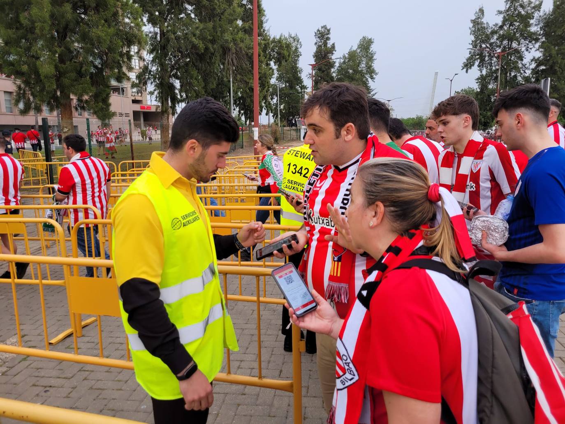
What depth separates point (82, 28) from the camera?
16750mm

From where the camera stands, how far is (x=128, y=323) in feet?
5.88

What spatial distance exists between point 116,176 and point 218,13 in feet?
62.3

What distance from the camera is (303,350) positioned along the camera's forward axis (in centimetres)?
270

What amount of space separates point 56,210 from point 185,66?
22.2 metres

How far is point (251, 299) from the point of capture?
4367 mm

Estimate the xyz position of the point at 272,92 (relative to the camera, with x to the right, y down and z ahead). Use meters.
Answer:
(-1.55, -18.35, 59.62)

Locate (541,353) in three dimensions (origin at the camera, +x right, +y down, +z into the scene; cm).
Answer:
(78, 42, 117)

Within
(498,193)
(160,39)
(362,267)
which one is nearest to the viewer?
(362,267)

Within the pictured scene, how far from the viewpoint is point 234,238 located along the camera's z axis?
2494mm

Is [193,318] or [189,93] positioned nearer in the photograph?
[193,318]

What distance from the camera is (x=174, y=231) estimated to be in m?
1.72

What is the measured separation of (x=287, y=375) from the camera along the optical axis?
363 centimetres

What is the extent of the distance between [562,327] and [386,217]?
440 cm

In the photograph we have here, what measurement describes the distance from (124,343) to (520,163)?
168 inches

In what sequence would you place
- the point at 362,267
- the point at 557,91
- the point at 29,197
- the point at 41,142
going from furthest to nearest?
the point at 557,91
the point at 41,142
the point at 29,197
the point at 362,267

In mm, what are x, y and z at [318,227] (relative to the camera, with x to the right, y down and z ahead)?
(209, 88, 2254)

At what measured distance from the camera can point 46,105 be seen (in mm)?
17797

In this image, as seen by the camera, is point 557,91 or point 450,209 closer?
point 450,209

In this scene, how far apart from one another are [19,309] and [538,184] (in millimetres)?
5886

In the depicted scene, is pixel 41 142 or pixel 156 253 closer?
pixel 156 253

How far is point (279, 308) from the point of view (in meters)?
5.16

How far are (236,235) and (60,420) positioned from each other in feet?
4.77
